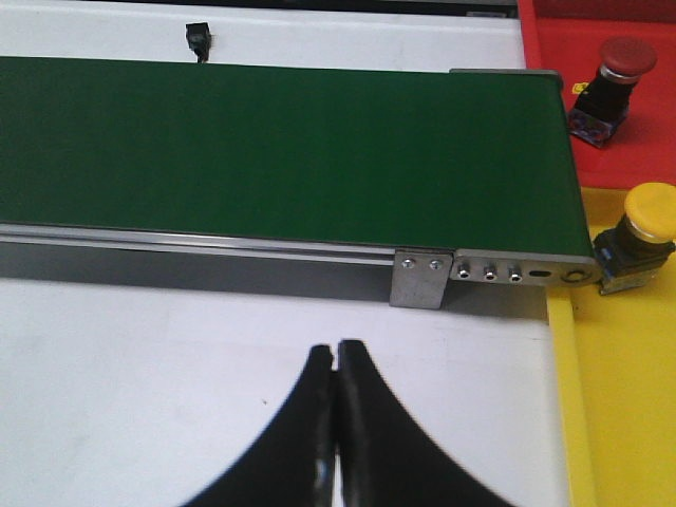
The z-distance from the camera to point (x=133, y=83) is 37 centimeters.
Checking point (x=290, y=455) against point (x=177, y=417), the one with less depth is point (x=290, y=455).
The z-distance from the camera to point (x=277, y=170) is 32 centimeters.
